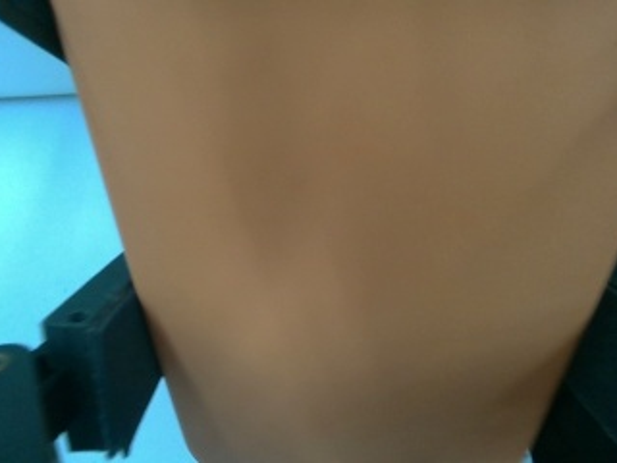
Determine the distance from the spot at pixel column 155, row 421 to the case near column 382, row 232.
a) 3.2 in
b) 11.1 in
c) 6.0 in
c
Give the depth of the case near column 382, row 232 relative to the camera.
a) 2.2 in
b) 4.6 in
a
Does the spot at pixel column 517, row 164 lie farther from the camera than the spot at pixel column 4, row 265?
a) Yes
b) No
b
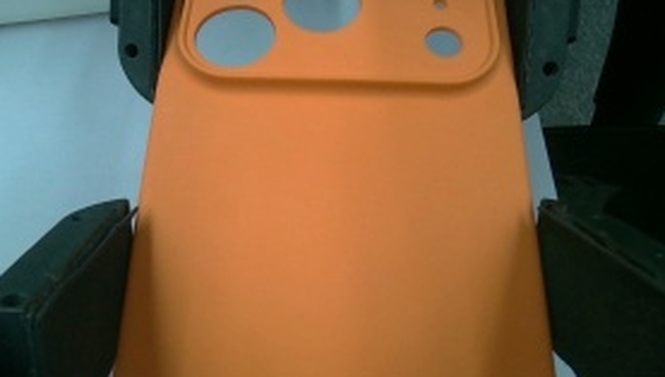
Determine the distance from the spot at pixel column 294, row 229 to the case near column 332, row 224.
0.3 in
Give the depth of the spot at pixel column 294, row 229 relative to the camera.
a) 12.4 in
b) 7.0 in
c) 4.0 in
c
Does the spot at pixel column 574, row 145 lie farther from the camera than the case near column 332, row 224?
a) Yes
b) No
a
